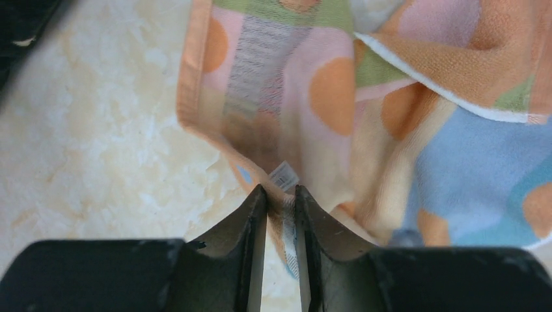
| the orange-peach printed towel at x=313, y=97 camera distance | 16 centimeters. |
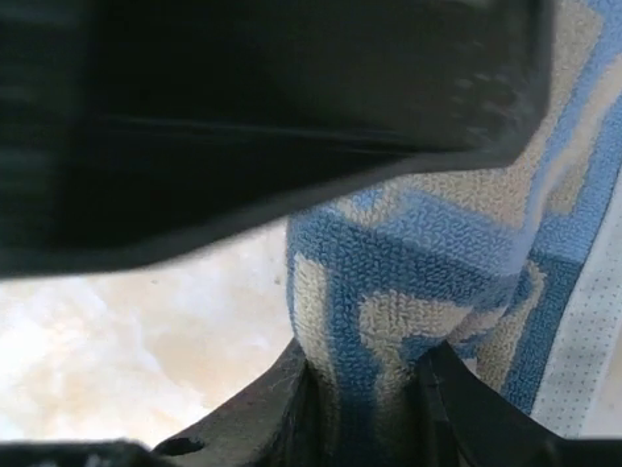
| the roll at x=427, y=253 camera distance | 10 centimeters. |
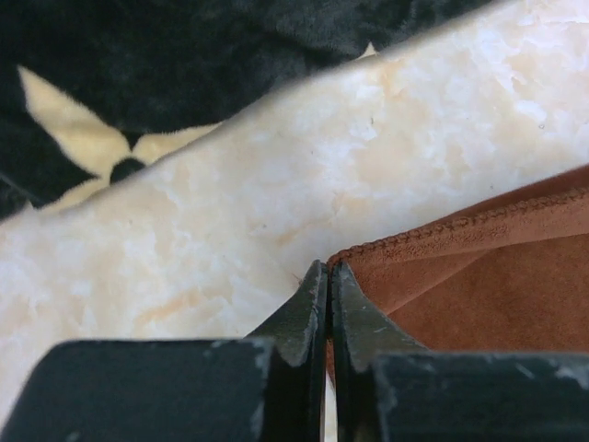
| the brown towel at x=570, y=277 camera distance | 24 centimeters. |
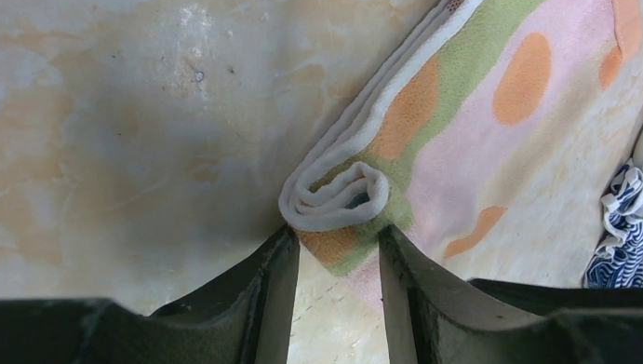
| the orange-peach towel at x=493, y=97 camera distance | 19 centimeters. |
